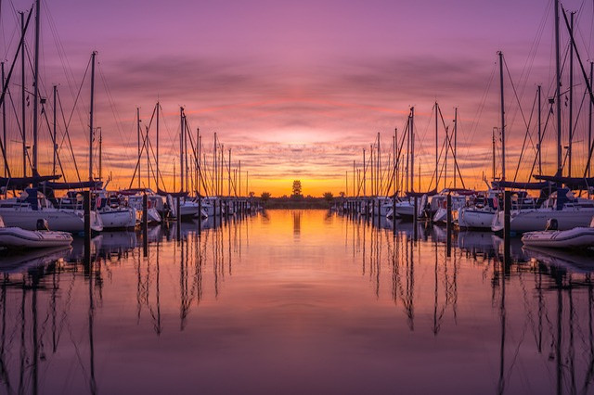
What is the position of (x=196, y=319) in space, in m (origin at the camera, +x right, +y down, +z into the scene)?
(-1.68, 2.03, 11.64)

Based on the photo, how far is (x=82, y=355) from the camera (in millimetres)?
9078

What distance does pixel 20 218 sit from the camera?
3359cm

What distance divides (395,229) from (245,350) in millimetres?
38819

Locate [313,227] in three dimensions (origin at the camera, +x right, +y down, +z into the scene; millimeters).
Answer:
(1186, 2203, 51000)

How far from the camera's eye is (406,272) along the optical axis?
63.5 ft

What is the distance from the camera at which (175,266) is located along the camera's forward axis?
20969 mm

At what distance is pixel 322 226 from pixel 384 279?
3524 centimetres

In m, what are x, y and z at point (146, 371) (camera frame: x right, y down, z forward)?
(-1.78, 2.05, 8.23)

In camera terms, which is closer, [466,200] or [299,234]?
[299,234]

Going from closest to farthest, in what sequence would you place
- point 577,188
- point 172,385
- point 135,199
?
point 172,385, point 577,188, point 135,199

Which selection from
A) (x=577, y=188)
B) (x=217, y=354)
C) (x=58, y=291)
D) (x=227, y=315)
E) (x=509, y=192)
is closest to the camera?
(x=217, y=354)

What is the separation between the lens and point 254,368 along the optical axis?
8.34 m

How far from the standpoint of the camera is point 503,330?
10.7 metres

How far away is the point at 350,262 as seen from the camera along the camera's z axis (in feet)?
72.6

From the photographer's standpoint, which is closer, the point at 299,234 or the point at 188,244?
the point at 188,244

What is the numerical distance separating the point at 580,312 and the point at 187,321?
690 centimetres

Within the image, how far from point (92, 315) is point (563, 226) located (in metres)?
27.0

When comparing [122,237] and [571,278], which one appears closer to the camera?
[571,278]

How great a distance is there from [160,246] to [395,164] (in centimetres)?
4675

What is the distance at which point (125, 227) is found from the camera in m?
44.9

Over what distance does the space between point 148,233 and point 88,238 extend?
16.5 meters

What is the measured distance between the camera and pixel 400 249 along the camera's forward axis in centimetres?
2811
